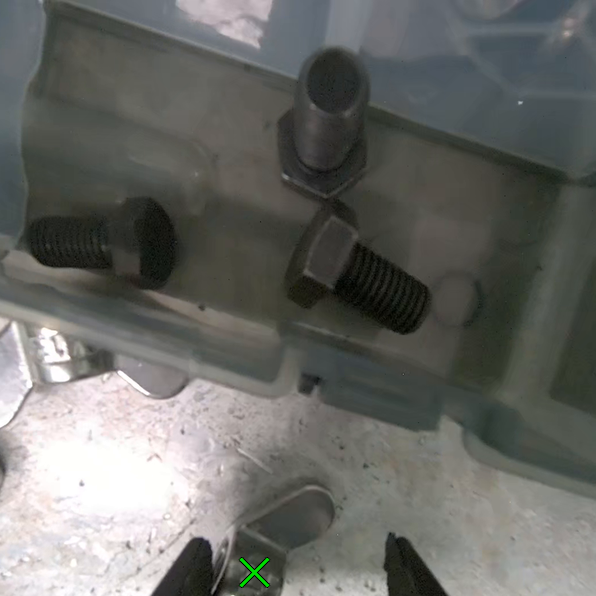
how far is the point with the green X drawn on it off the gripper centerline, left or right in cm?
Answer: Left by 0.9 cm
